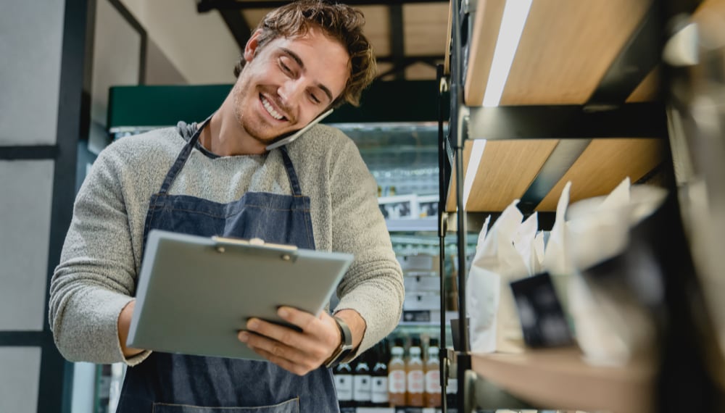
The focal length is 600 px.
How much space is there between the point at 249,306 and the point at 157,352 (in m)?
0.52

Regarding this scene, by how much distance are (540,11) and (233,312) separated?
66 cm

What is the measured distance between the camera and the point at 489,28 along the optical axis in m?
0.78

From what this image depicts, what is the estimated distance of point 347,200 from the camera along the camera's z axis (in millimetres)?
1566

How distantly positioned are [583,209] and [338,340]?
52 cm

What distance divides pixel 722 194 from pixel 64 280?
4.37ft

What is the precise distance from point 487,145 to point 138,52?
113 inches

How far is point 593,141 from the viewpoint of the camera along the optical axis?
3.70ft

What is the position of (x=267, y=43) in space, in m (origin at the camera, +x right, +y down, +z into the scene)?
(-0.27, -0.47, 1.74)

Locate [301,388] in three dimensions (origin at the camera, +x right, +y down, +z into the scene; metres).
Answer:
(-0.14, 0.43, 1.44)

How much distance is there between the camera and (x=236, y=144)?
1646 mm

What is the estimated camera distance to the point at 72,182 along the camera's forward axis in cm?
277

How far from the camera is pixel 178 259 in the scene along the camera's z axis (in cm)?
92

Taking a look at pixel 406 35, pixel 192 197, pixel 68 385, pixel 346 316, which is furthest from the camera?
pixel 406 35

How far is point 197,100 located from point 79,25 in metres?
0.65

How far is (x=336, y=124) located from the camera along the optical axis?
111 inches

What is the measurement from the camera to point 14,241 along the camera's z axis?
2746mm

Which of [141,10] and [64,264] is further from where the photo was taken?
[141,10]

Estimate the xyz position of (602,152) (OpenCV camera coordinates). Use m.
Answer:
(0.48, -0.11, 1.19)

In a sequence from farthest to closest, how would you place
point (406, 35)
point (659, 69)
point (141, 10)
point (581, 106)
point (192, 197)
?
point (406, 35) > point (141, 10) > point (192, 197) > point (581, 106) > point (659, 69)

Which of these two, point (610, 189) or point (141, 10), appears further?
point (141, 10)

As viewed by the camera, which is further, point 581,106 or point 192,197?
point 192,197

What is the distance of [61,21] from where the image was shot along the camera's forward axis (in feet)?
9.41
